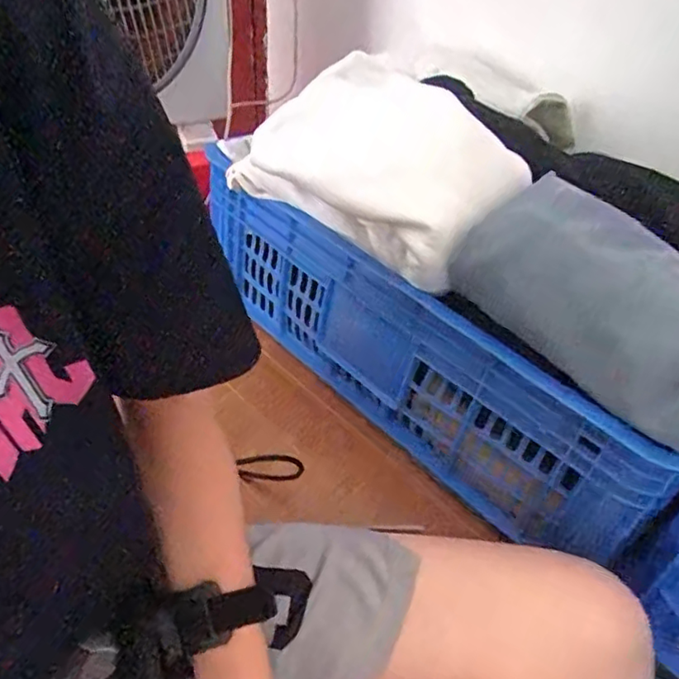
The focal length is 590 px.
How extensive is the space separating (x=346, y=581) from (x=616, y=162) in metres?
0.56

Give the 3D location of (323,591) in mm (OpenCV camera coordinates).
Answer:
(-11, 175, 412)

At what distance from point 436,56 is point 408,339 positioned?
18.96 inches

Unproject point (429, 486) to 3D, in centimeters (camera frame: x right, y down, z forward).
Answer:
(9.0, 14.7, 59.1)

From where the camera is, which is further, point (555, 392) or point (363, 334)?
point (363, 334)

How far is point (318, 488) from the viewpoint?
0.58 m

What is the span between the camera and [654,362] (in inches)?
16.71

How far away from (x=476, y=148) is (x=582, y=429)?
0.824ft

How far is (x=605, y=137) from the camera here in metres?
0.69

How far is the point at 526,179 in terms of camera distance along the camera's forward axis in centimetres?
51.6

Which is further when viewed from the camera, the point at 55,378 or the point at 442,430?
the point at 442,430

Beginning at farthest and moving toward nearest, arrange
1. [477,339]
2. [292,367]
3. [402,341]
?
[292,367]
[402,341]
[477,339]

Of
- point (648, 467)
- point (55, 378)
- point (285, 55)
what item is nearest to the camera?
point (55, 378)

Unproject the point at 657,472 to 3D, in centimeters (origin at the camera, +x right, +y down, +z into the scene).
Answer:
(22.7, 9.5, 42.3)

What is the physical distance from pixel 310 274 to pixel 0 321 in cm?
41.3

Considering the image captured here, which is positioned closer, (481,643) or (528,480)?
(481,643)

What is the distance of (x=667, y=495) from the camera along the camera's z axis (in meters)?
0.43

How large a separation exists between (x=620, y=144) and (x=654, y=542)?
444mm

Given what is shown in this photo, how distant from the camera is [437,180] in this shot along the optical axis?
495 millimetres

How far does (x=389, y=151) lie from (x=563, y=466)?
0.977ft

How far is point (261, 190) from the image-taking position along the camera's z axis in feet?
1.96

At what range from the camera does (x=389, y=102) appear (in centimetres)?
53.4

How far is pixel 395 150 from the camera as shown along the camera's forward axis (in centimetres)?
50.0
